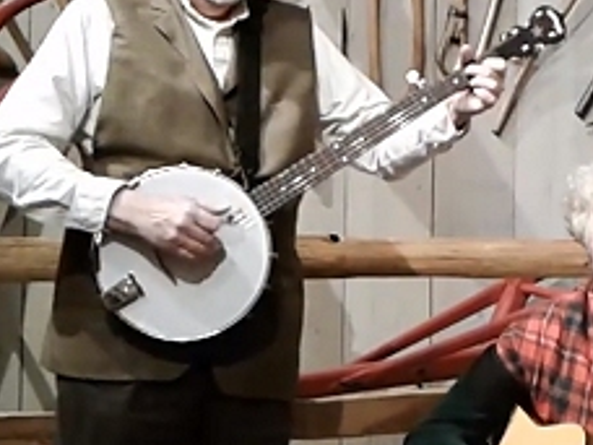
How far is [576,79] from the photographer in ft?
12.0

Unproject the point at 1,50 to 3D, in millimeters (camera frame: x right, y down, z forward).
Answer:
(-691, -408, 3115)

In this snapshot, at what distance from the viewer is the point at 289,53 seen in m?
1.90

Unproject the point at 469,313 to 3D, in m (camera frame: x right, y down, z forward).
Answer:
(0.43, 0.23, 3.11)

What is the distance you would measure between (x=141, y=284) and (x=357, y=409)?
96cm

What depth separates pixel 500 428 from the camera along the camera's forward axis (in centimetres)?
171

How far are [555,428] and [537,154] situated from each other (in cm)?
208

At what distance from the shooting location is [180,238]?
1726 millimetres

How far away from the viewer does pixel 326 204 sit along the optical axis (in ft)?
11.3

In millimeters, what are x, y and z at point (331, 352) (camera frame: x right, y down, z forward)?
(97, 354, 3473)

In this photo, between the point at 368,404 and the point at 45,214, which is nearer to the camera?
the point at 45,214

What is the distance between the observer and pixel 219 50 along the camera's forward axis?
186cm

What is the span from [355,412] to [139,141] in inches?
40.1

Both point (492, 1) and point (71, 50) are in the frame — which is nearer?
point (71, 50)

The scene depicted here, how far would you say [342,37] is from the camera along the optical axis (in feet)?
11.3

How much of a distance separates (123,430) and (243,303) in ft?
0.78

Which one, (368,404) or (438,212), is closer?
(368,404)

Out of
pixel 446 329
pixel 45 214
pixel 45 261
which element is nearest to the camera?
pixel 45 214

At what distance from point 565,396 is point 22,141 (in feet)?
2.67

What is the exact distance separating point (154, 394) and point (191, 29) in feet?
1.69

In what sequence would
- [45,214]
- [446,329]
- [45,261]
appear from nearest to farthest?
1. [45,214]
2. [45,261]
3. [446,329]

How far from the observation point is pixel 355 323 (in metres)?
3.50

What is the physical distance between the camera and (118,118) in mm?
1805
